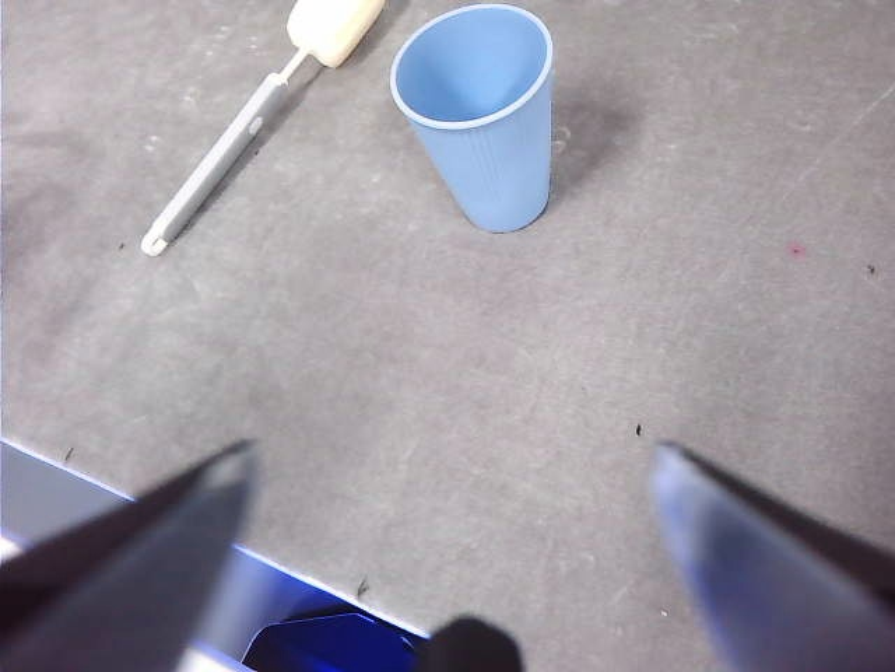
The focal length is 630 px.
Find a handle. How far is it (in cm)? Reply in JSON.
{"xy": [269, 97], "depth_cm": 48.4}
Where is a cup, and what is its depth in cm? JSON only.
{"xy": [473, 73], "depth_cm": 36.1}
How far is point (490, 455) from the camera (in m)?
0.337
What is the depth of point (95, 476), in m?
0.388
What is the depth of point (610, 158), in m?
0.401
